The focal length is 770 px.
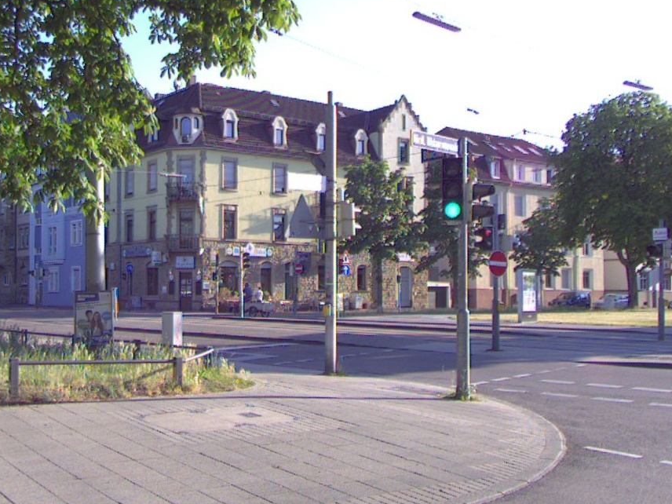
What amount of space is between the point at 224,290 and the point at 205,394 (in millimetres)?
47374

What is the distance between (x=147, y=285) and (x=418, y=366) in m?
44.9

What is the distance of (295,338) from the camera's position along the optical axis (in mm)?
20736

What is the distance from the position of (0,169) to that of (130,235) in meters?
47.7

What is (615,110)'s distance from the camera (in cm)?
6149

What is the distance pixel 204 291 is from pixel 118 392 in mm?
46711

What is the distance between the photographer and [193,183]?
5431 cm

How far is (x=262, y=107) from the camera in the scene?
198ft

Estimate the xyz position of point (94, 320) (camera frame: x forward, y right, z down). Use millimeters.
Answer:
(12708, -4114, 1131)

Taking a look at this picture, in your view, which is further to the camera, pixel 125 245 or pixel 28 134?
pixel 125 245

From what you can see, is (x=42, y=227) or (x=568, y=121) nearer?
(x=568, y=121)

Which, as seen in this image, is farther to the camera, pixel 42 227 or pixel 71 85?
pixel 42 227

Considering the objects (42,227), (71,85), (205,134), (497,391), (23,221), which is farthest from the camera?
(23,221)

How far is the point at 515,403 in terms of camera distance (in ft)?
32.8

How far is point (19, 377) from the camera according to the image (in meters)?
8.15

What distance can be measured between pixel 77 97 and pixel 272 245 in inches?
1941

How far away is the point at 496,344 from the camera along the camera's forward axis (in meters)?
18.6

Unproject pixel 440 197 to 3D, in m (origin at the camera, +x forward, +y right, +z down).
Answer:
(10.71, 1.32, -0.69)

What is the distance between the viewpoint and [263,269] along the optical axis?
58461mm

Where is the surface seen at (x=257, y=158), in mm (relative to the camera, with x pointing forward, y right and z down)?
(57844, -6039, -6725)

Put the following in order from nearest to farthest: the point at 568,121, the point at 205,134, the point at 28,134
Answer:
the point at 28,134 < the point at 205,134 < the point at 568,121

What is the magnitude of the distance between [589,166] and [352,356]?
49.7 metres

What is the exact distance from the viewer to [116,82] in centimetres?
922
